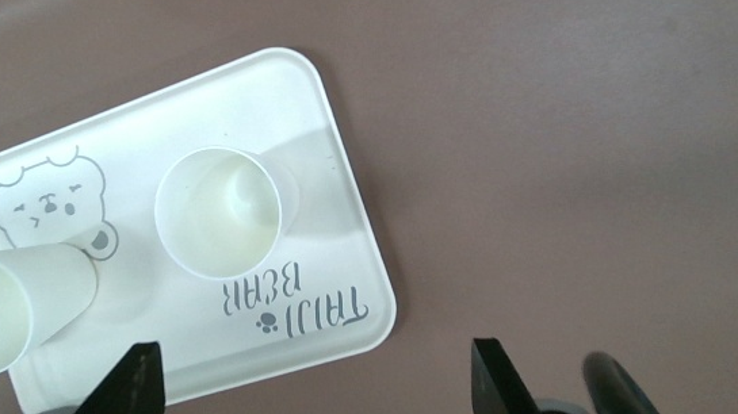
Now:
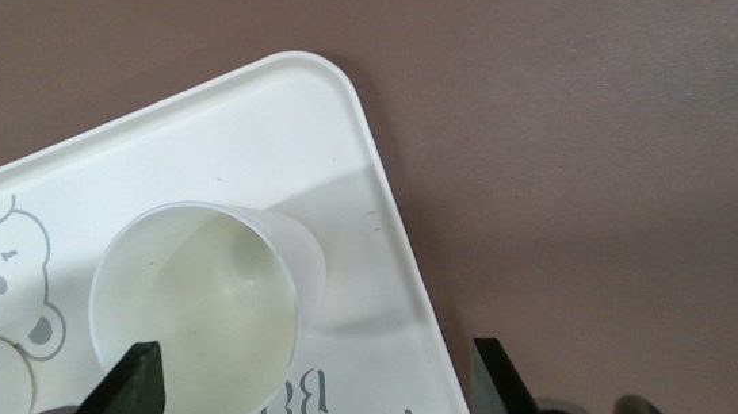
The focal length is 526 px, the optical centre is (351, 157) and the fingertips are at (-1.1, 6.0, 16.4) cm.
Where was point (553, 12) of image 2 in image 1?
[452, 23]
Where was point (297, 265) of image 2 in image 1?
[282, 191]
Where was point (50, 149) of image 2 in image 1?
[105, 113]
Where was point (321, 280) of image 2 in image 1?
[296, 202]
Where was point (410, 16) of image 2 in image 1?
[358, 24]
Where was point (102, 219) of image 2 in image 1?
[143, 162]
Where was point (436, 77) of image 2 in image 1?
[374, 66]
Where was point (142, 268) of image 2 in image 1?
[181, 191]
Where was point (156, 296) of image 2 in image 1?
[190, 208]
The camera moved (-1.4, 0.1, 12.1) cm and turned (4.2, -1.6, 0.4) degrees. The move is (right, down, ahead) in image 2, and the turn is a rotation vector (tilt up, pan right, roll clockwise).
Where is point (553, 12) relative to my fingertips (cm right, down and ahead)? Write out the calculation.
Match in image 1: (452, 23)
Lens distortion: small
Without the rotation = (452, 23) rotated by (-4.2, 1.6, -0.4) degrees = (465, 62)
Shift in x = 465 - 553 = -88 px
Pixels from centre = 465 - 351 = 114 px
Depth = (focal length * move right - pixels from centre * move ahead) / shift = (526 * (-1.4) - 114 * 12.1) / (-88) = (-736.4 - 1379.4) / (-88) = -2115.8 / (-88) = 24.0 cm
Right of the camera = (x - centre x) * depth / focal length = (553 - 351) * 24.0 / 526 = 9.2 cm
Down from the camera = (y - centre y) * depth / focal length = (12 - 157) * 24.0 / 526 = -6.6 cm
Offset = (right, down, depth) - fingertips = (9.2, -6.6, 24.0) - (-1.1, 6.0, 16.4) = (10.3, -12.6, 7.6) cm
Between the fingers? no
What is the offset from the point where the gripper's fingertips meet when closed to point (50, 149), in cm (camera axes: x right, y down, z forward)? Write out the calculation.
Match in image 1: (105, 113)
Lens distortion: small
Without the rotation = (105, 113) rotated by (-4.2, 1.6, -0.4) degrees = (123, 154)
Shift in x = 123 - 50 = 73 px
Pixels from centre = 123 - 351 = -228 px
Depth = (focal length * move right - pixels from centre * move ahead) / shift = (526 * (-1.4) - (-228) * 12.1) / 73 = (-736.4 - (-2758.8)) / 73 = 2022.4 / 73 = 27.7 cm
Right of the camera: about -16.0 cm
Down from the camera: about -0.4 cm
Offset = (right, down, depth) - fingertips = (-16.0, -0.4, 27.7) - (-1.1, 6.0, 16.4) = (-14.9, -6.4, 11.3) cm
Between the fingers? no
